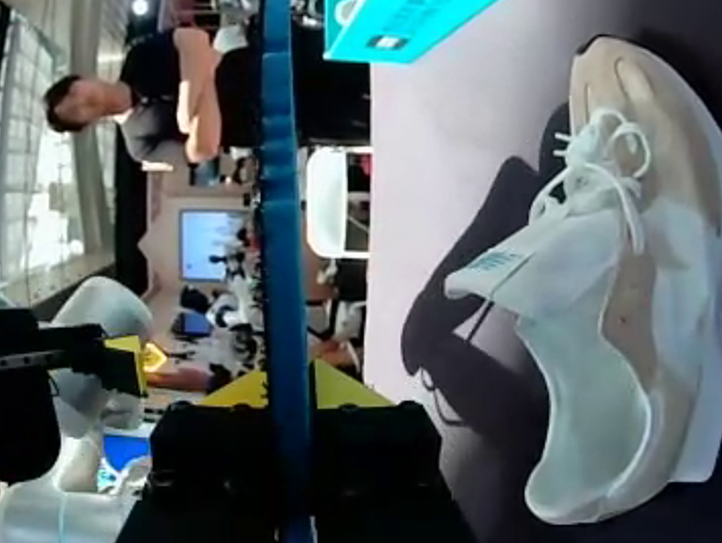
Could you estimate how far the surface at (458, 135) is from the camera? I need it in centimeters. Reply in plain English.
The range from the camera to the surface at (458, 135) is 52.0 cm.
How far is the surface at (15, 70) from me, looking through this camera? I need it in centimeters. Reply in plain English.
The surface at (15, 70) sits 422.1 cm from the camera.
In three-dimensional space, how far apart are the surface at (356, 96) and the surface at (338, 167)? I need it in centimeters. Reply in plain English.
Straight-line distance, the surface at (356, 96) to the surface at (338, 167): 39.0 cm.
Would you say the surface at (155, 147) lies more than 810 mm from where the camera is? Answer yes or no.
yes
